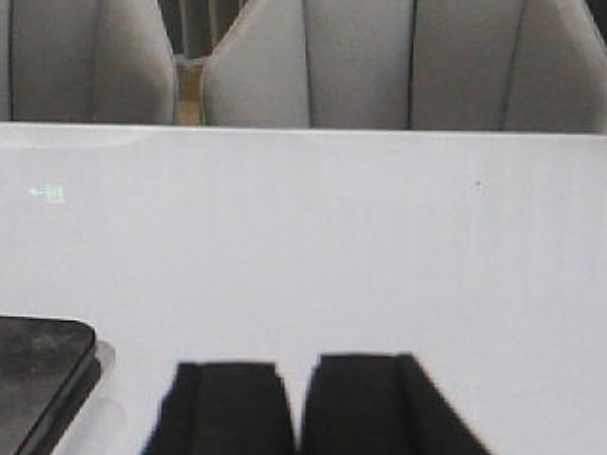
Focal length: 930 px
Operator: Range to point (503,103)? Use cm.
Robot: Around 110.7 centimeters.
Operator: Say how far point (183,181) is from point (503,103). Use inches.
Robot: About 19.1 inches.
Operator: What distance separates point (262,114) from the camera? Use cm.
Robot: Point (262,114) sits about 113.0 centimeters away.
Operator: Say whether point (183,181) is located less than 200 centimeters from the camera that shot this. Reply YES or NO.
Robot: YES
